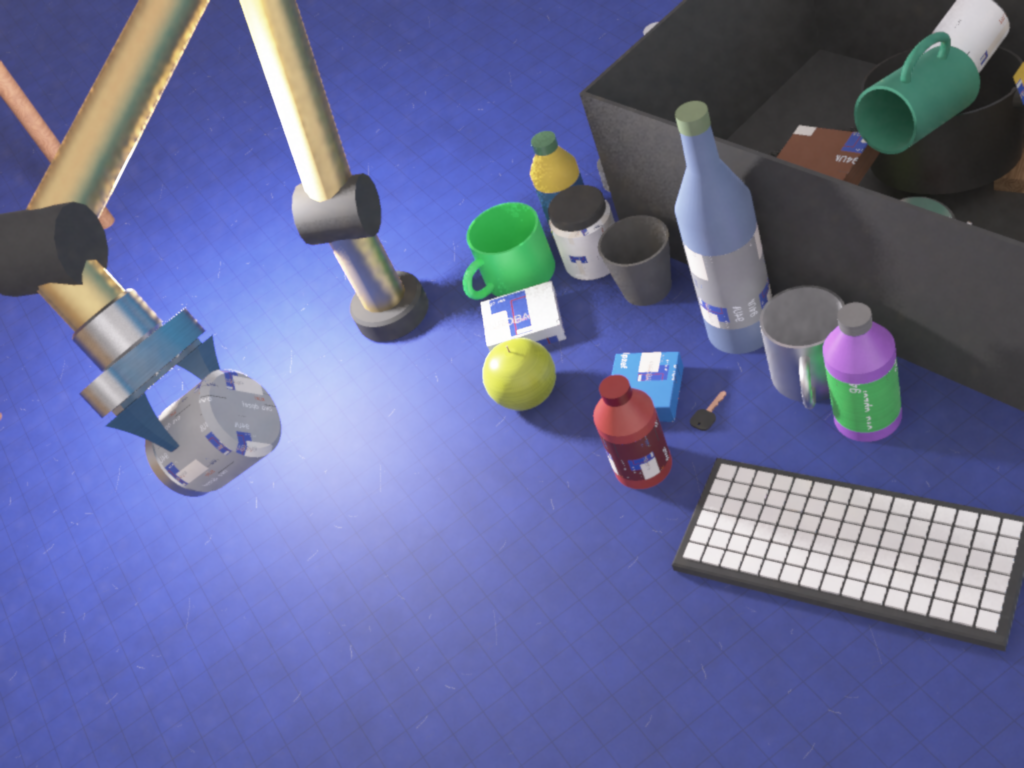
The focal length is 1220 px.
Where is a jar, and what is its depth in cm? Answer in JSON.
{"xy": [215, 433], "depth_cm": 103.0}
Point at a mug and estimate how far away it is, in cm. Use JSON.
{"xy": [799, 326], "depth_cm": 128.3}
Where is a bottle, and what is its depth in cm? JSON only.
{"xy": [720, 239], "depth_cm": 119.6}
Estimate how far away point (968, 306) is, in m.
1.117
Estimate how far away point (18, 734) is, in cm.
127.9
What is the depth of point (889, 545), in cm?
110.1
